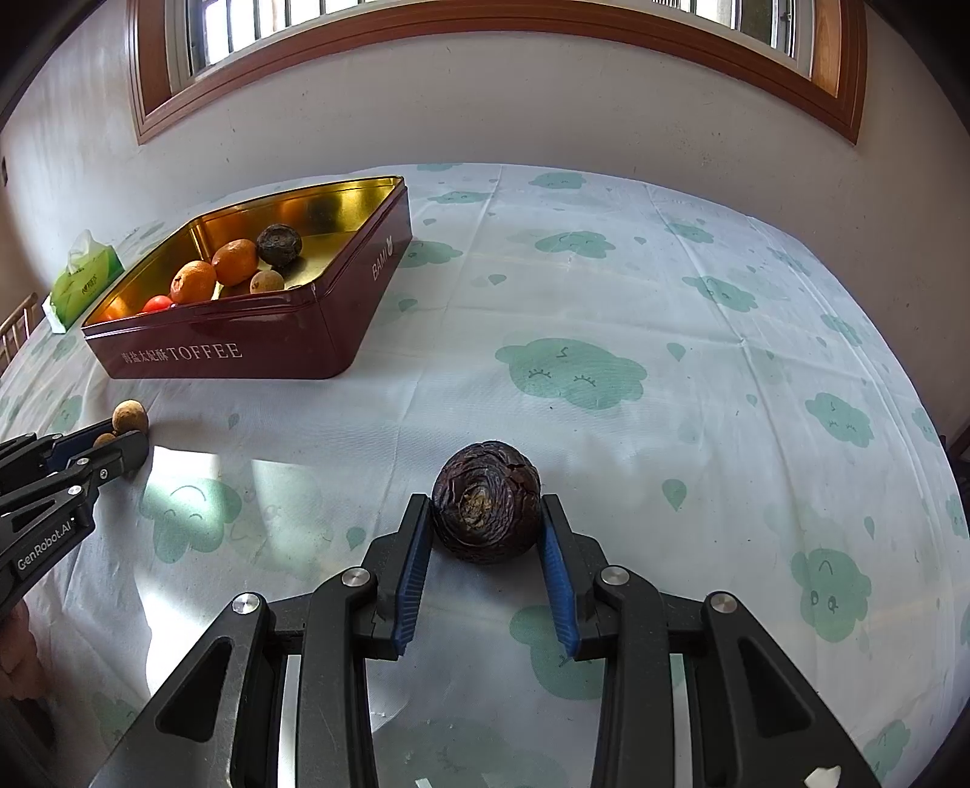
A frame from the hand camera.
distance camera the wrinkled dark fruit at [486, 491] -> Approx. 107 millimetres.
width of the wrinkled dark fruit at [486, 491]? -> Approx. 32 millimetres.
